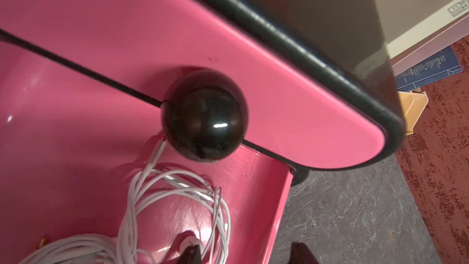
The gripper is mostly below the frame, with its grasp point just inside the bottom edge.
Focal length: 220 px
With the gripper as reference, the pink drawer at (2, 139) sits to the left.
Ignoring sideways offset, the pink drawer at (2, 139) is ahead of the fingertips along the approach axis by 0.032 m.
